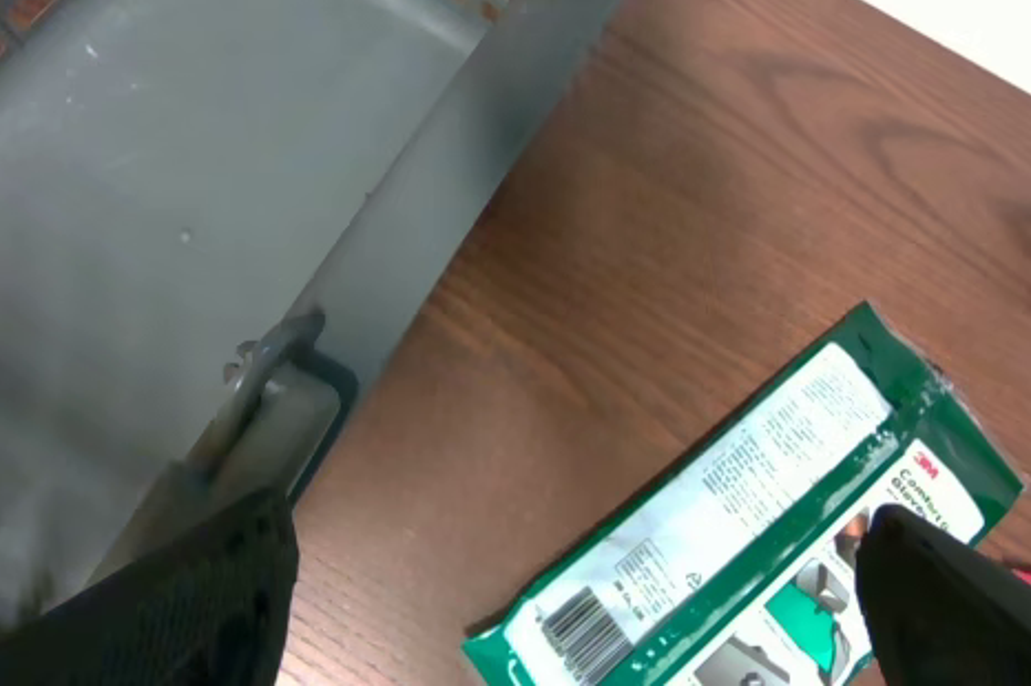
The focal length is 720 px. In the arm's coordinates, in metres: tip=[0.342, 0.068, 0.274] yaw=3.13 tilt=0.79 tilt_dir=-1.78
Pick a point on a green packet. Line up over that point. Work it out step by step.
Green packet: pixel (702, 596)
Spot straight below the gripper: (452, 527)
Offset right in the image ≈ 0.124 m
Offset up in the image ≈ -0.032 m
Image right, in the arm's axes = (cos(yaw), sin(yaw)) = (cos(3.13), sin(3.13)) = (-1.000, 0.012)
Image up, in the arm's axes = (-sin(yaw), cos(yaw)) = (-0.012, -1.000)
Move = offset right * image right + offset up * image up = 0.124 * (-1.000, 0.012) + (-0.032) * (-0.012, -1.000) = (-0.124, 0.033) m
Target = tip + move = (0.342, 0.068) + (-0.124, 0.033) = (0.218, 0.101) m
Distance to move = sqrt((-0.124)^2 + 0.033^2) = 0.128 m
Lined up already (within 0.02 m)? 0.128 >= 0.02, so no
